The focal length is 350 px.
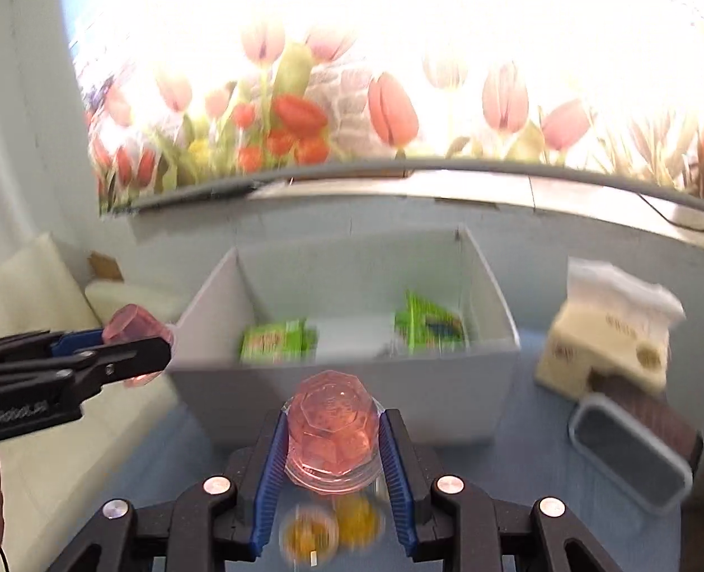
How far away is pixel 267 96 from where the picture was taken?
439 millimetres

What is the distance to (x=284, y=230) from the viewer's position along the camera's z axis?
604mm

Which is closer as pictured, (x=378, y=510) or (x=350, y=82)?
(x=378, y=510)

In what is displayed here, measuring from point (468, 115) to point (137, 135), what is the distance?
0.60m

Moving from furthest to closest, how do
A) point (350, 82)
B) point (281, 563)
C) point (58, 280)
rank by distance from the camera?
1. point (58, 280)
2. point (350, 82)
3. point (281, 563)

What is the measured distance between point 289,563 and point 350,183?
0.53 metres

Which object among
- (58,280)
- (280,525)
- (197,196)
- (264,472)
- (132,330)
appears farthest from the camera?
(58,280)

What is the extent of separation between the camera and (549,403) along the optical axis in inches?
11.58

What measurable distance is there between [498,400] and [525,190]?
35.2 cm

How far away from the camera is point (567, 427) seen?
0.27 metres

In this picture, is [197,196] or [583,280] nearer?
[583,280]

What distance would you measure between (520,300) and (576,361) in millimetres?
214

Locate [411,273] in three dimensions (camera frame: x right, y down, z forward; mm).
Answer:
(72, -15, 415)

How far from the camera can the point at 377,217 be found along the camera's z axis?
517 millimetres

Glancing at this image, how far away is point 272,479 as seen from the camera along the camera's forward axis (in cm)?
7.9

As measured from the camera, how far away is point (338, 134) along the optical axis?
44.3 cm

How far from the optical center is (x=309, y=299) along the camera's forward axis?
0.45m

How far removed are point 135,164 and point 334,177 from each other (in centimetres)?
42.1

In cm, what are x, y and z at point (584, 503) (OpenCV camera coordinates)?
(20.1, 17.1, 19.6)

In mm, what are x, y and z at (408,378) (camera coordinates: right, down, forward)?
(41, 64, 234)

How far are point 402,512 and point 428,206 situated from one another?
17.72 inches

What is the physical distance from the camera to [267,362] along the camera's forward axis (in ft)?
0.77
